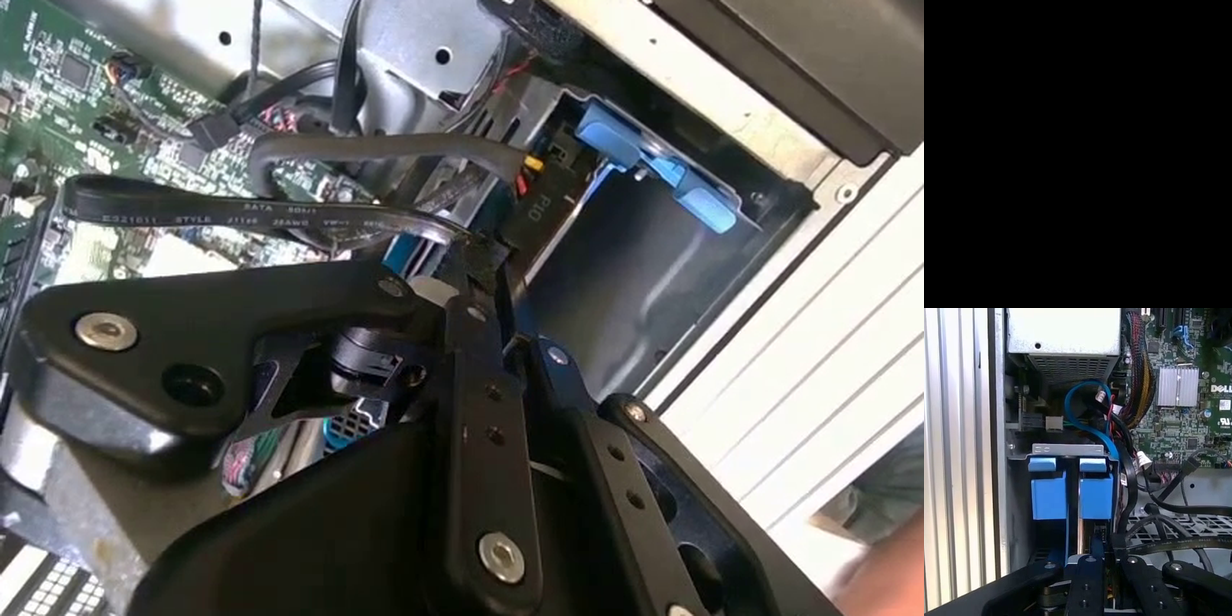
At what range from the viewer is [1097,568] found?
0.11 metres

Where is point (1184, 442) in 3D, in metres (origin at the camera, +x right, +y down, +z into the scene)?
(0.123, -0.023, 0.289)

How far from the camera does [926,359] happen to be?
0.30 m

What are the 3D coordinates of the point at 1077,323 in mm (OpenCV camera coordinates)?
(0, -75, 138)

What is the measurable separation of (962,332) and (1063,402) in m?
0.17

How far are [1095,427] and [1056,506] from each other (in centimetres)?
8.6

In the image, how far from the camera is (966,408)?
1.002 ft

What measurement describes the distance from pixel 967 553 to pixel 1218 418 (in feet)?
1.14

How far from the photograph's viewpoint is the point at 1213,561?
0.734 feet

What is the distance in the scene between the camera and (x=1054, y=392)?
9.18 inches

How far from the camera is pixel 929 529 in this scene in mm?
320

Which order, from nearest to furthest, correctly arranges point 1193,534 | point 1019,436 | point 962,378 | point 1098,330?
point 1098,330 → point 1019,436 → point 1193,534 → point 962,378

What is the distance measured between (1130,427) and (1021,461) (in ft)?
0.38

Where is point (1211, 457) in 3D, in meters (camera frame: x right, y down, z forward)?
(0.156, -0.006, 0.291)

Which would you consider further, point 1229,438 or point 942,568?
point 942,568

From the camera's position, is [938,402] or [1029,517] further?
[938,402]

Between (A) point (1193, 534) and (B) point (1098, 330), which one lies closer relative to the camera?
(B) point (1098, 330)

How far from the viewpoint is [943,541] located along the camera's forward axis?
0.32m

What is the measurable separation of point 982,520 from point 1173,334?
310 millimetres

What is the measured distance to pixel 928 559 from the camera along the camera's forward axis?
32.4cm

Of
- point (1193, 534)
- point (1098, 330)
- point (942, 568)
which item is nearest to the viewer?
point (1098, 330)

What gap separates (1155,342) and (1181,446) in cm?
11.9

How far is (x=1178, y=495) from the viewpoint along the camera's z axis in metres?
0.31
